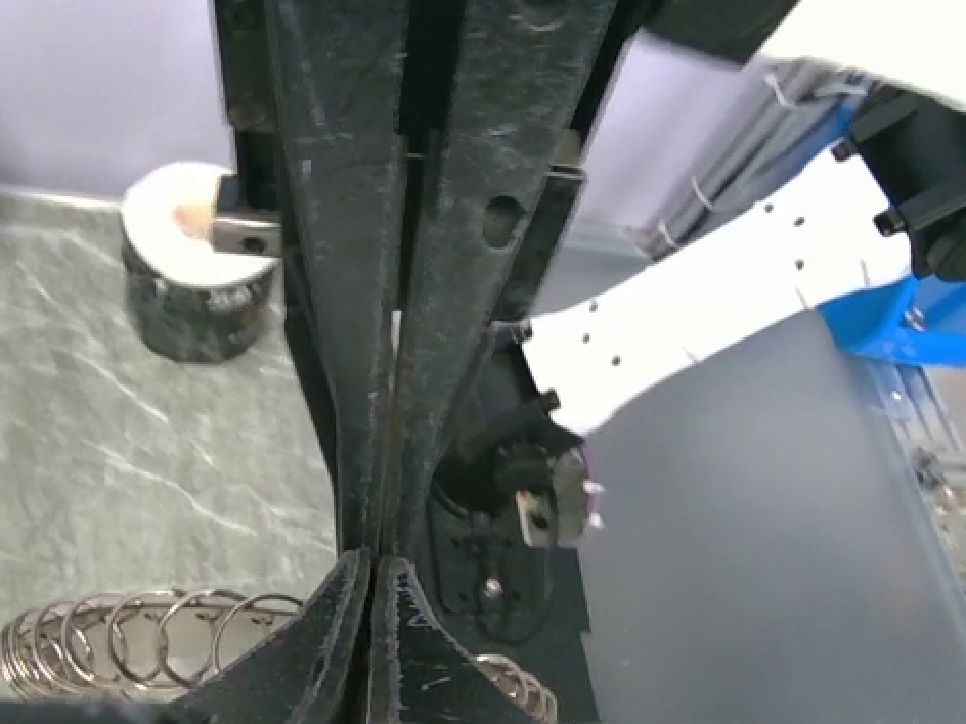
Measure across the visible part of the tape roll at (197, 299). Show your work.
Real size ≈ 13.4 cm
Edge pixels: (194, 161), (204, 361)
Apparent size = √((204 - 194)² + (361 - 161)²) = 200 px
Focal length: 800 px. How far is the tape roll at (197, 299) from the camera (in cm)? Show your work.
Depth = focal length · real size / apparent size = 800 · 13.4 / 200 = 53.6 cm
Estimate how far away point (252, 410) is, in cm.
58.3
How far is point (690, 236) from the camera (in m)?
0.780
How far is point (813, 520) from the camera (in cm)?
68.7
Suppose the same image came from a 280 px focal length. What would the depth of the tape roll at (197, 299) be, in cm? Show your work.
Depth = focal length · real size / apparent size = 280 · 13.4 / 200 = 18.8 cm
